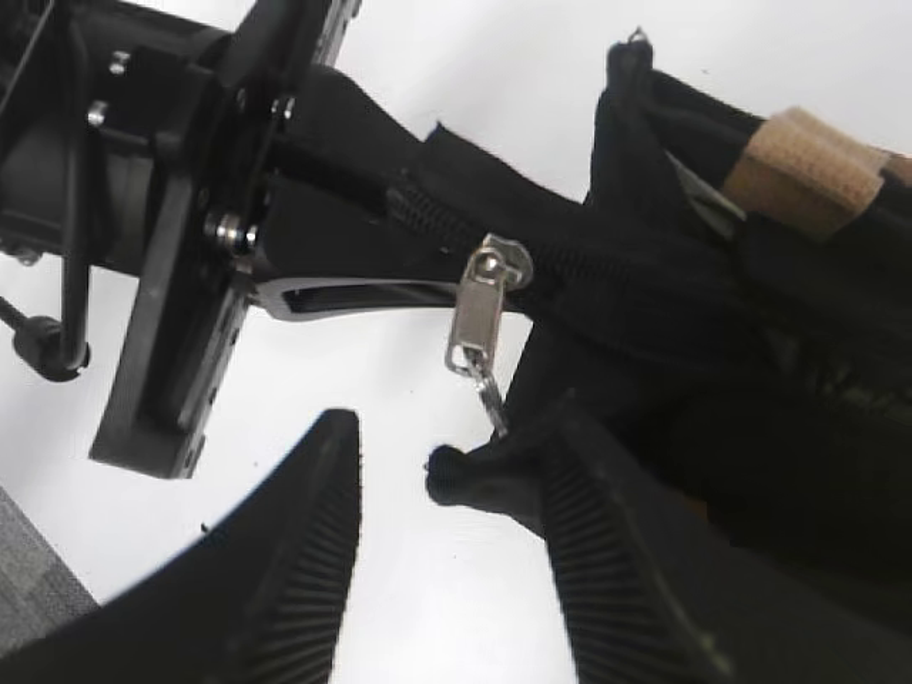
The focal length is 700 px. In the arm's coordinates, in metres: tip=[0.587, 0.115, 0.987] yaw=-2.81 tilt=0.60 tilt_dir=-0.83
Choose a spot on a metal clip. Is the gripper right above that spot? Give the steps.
Metal clip: at (499, 270)
Spot straight below the gripper: (481, 451)
Gap right in the image: about 0.008 m
Gap up in the image: about 0.035 m
Image right, in the arm's axes = (cos(yaw), sin(yaw)) = (cos(-2.81), sin(-2.81)) = (-0.946, -0.326)
Image up, in the arm's axes = (-sin(yaw), cos(yaw)) = (0.326, -0.946)
Move = gap right * image right + gap up * image up = 0.008 * (-0.946, -0.326) + 0.035 * (0.326, -0.946) = (0.004, -0.036) m
New position = tip + move = (0.587, 0.115) + (0.004, -0.036) = (0.591, 0.079) m
Length of the move = sqrt(0.004^2 + (-0.036)^2) = 0.036 m
Lined up (within 0.02 m)? 0.036 >= 0.02, so no
